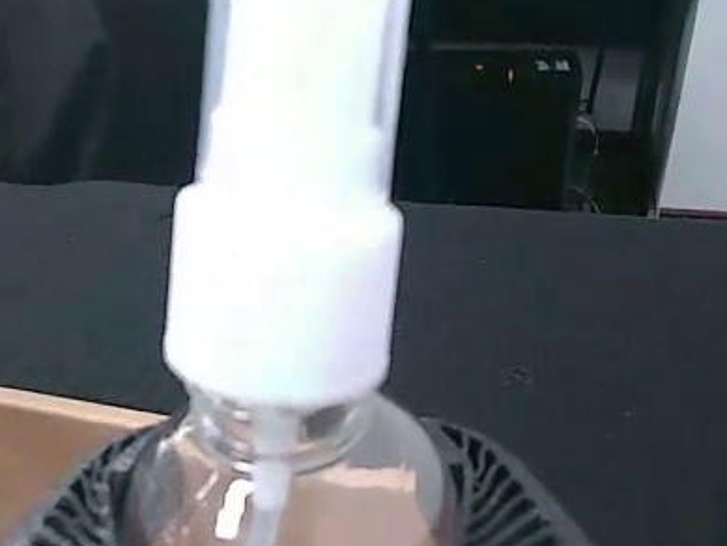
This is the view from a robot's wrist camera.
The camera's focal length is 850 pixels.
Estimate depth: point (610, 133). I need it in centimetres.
149.4
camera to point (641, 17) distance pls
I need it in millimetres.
1372
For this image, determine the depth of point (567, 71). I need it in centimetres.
139.8
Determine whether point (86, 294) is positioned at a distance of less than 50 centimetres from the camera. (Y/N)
Y
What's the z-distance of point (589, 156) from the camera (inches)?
60.0
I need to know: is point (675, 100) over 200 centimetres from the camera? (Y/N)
N
